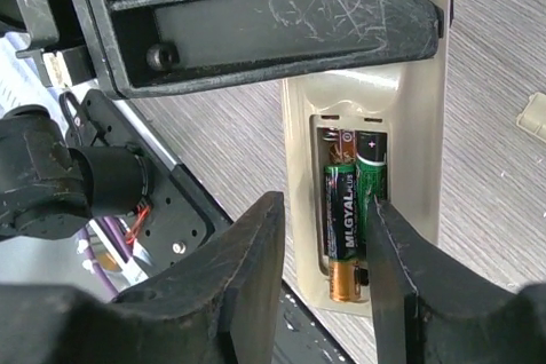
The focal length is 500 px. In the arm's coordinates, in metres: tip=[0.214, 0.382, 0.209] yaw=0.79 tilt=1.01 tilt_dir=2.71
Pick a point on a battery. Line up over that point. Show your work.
Battery: pixel (340, 172)
Spot straight below the gripper: (330, 205)
Offset right in the picture ≈ 0.005 m
Offset up in the picture ≈ 0.011 m
Picture right, in the arm's axes = (cos(yaw), sin(yaw)) = (cos(0.79), sin(0.79)) = (0.704, 0.710)
Picture up, in the arm's axes = (-sin(yaw), cos(yaw)) = (-0.710, 0.704)
Move = offset right × picture right + offset up × picture up = 0.005 × (0.704, 0.710) + 0.011 × (-0.710, 0.704) = (-0.004, 0.011) m
New position = tip + move = (0.214, 0.382) + (-0.004, 0.011) = (0.210, 0.393) m
Length of the move = √((-0.004)² + 0.011²) = 0.012 m
Lined up before the move (within 0.02 m)? 0.012 < 0.02, so yes
